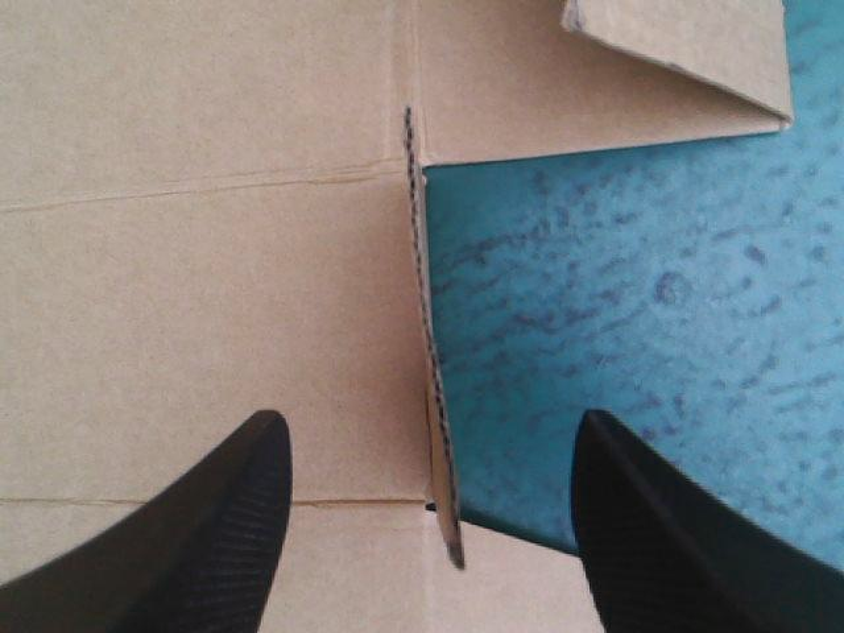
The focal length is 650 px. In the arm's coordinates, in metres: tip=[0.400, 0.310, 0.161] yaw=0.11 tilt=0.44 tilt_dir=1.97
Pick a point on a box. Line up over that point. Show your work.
Box: pixel (209, 267)
Where the gripper would land: (457, 407)
Gap right in the image ~ -0.081 m
Gap up in the image ~ 0.042 m
Image right, in the arm's axes = (cos(yaw), sin(yaw)) = (cos(0.11), sin(0.11)) = (0.994, 0.110)
Image up, in the arm's axes = (-sin(yaw), cos(yaw)) = (-0.110, 0.994)
Move = gap right * image right + gap up * image up = -0.081 * (0.994, 0.110) + 0.042 * (-0.110, 0.994) = (-0.085, 0.033) m
Target = tip + move = (0.400, 0.310) + (-0.085, 0.033) = (0.315, 0.343) m
Length of the move = sqrt((-0.085)**2 + 0.033**2) = 0.091 m
Lined up before moving (within 0.02 m)? 0.091 >= 0.02, so no
